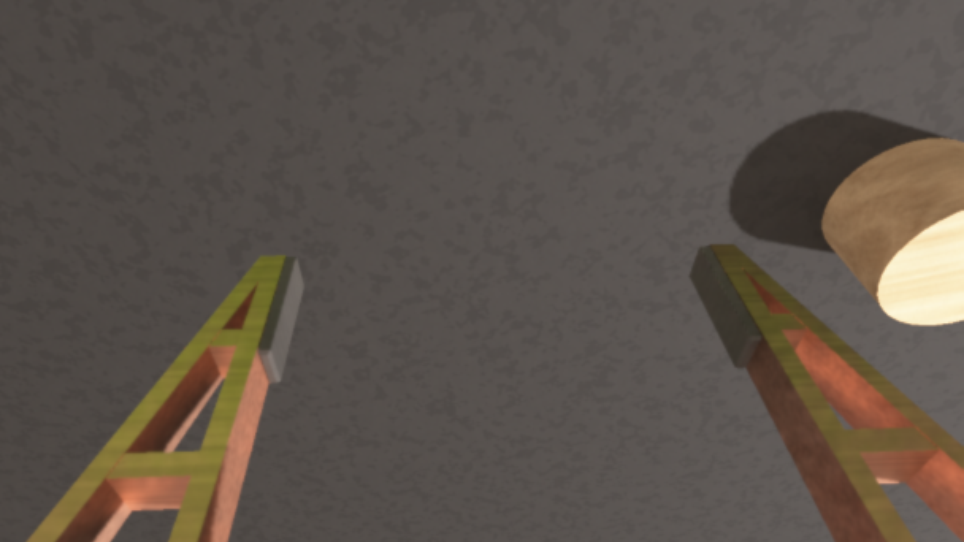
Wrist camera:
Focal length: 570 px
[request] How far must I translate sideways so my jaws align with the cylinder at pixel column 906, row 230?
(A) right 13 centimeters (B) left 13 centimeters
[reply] (A) right 13 centimeters
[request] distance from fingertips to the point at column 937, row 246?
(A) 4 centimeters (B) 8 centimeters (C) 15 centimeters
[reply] (C) 15 centimeters
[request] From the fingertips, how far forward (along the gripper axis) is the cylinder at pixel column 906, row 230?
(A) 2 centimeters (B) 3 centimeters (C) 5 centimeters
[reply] (C) 5 centimeters
